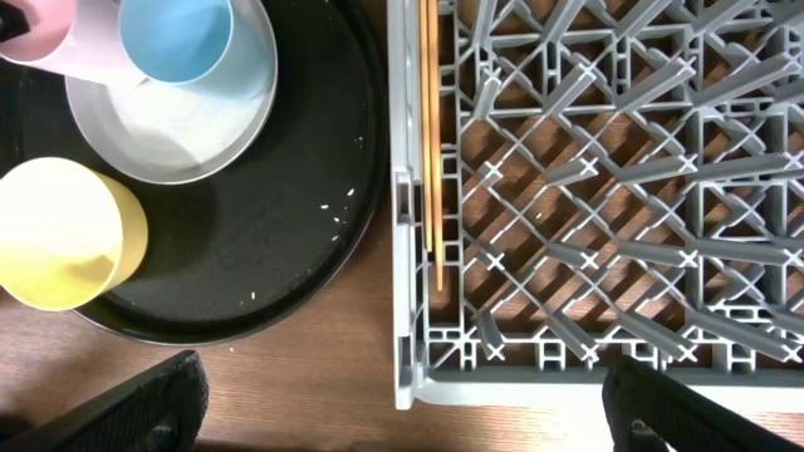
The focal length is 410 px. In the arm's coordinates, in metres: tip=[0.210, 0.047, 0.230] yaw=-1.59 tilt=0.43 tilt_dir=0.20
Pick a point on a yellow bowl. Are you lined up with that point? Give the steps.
Yellow bowl: at (73, 226)
Where the gripper would land: (428, 269)
Gap right in the picture: about -0.321 m
Gap up in the picture: about 0.030 m
Picture right, in the arm's axes = (cos(yaw), sin(yaw)) = (cos(-1.59), sin(-1.59)) = (-0.019, -1.000)
Picture up, in the arm's axes = (-sin(yaw), cos(yaw)) = (1.000, -0.019)
Move = gap right * picture right + gap up * picture up = -0.321 * (-0.019, -1.000) + 0.030 * (1.000, -0.019) = (0.036, 0.320) m
Target = tip + move = (0.210, 0.047) + (0.036, 0.320) = (0.246, 0.367) m
Length of the move = sqrt(0.036^2 + 0.320^2) = 0.322 m
Lined up (within 0.02 m)? 0.322 >= 0.02, so no
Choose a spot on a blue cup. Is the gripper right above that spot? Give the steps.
Blue cup: at (191, 43)
Where the gripper would land: (428, 269)
Gap right in the picture: about -0.166 m
Gap up in the picture: about 0.161 m
Picture right, in the arm's axes = (cos(yaw), sin(yaw)) = (cos(-1.59), sin(-1.59)) = (-0.019, -1.000)
Picture up, in the arm's axes = (-sin(yaw), cos(yaw)) = (1.000, -0.019)
Move = gap right * picture right + gap up * picture up = -0.166 * (-0.019, -1.000) + 0.161 * (1.000, -0.019) = (0.164, 0.163) m
Target = tip + move = (0.210, 0.047) + (0.164, 0.163) = (0.374, 0.210) m
Length of the move = sqrt(0.164^2 + 0.163^2) = 0.231 m
Lined up (within 0.02 m)? 0.231 >= 0.02, so no
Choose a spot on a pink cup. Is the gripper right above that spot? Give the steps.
Pink cup: at (70, 45)
Where the gripper would land: (428, 269)
Gap right in the picture: about -0.238 m
Gap up in the picture: about 0.152 m
Picture right, in the arm's axes = (cos(yaw), sin(yaw)) = (cos(-1.59), sin(-1.59)) = (-0.019, -1.000)
Picture up, in the arm's axes = (-sin(yaw), cos(yaw)) = (1.000, -0.019)
Move = gap right * picture right + gap up * picture up = -0.238 * (-0.019, -1.000) + 0.152 * (1.000, -0.019) = (0.157, 0.235) m
Target = tip + move = (0.210, 0.047) + (0.157, 0.235) = (0.367, 0.282) m
Length of the move = sqrt(0.157^2 + 0.235^2) = 0.283 m
Lined up (within 0.02 m)? 0.283 >= 0.02, so no
